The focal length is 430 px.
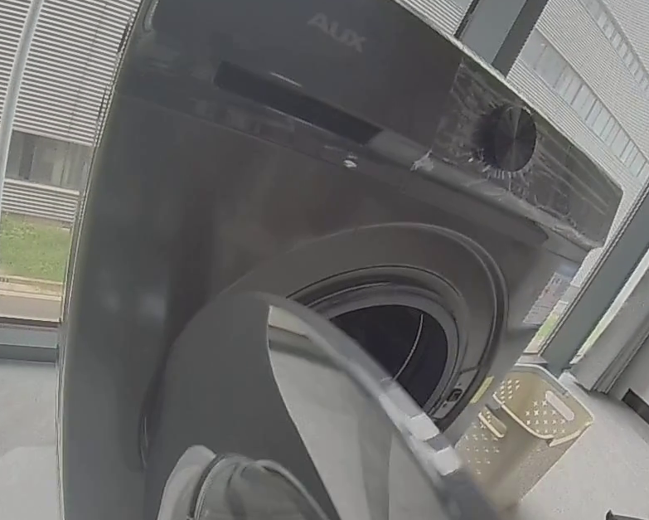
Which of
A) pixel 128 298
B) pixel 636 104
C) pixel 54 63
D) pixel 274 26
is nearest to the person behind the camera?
pixel 274 26

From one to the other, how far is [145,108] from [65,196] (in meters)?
0.73

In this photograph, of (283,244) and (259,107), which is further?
(283,244)

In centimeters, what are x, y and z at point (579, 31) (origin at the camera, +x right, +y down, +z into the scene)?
(73.4, -71.1, 107.7)

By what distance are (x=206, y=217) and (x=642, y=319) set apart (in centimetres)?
239.0

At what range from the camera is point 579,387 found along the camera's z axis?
2.07 m

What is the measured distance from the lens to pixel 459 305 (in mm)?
473

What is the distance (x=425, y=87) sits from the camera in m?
0.30

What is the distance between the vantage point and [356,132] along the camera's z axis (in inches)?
11.64

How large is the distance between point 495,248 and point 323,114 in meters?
0.25

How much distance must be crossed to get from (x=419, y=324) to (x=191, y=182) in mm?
366

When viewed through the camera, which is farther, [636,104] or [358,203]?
[636,104]

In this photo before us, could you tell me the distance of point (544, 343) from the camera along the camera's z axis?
6.968 feet

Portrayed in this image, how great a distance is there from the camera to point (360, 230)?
1.146 feet

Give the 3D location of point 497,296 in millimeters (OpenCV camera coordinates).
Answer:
(206, 42, 486)

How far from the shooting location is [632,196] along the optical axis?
1.73m

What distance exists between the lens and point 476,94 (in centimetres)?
32.5

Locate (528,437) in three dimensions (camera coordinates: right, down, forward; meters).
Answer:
(0.423, 0.371, 0.789)

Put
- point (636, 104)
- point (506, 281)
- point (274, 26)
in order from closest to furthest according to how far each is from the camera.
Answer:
point (274, 26)
point (506, 281)
point (636, 104)

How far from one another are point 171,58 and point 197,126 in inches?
1.69

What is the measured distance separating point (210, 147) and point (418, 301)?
10.20 inches

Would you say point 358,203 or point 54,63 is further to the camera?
point 54,63

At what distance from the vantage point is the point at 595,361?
2028 mm
